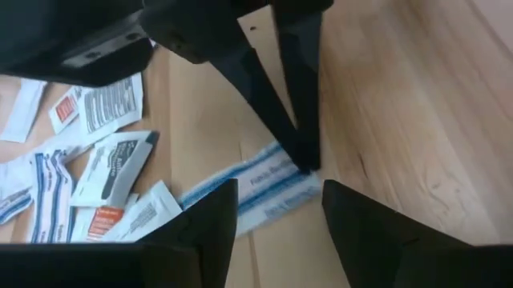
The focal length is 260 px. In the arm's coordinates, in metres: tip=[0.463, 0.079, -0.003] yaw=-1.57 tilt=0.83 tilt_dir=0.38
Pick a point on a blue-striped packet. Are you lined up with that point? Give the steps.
Blue-striped packet: at (276, 188)
Going straight down, the gripper lands at: (288, 193)
Gap right in the image ≈ -0.006 m
Gap up in the image ≈ 0.002 m
Image right, in the arm's axes = (cos(yaw), sin(yaw)) = (cos(-1.57), sin(-1.57)) = (0.001, -1.000)
Image up, in the arm's axes = (-sin(yaw), cos(yaw)) = (1.000, 0.001)
Move = gap right × image right + gap up × image up = -0.006 × (0.001, -1.000) + 0.002 × (1.000, 0.001) = (0.002, 0.006) m
New position = tip + move = (0.463, 0.079) + (0.002, 0.006) = (0.465, 0.085) m
Length of the move = √(0.002² + 0.006²) = 0.006 m
Lined up (within 0.02 m)? 0.006 < 0.02, so yes
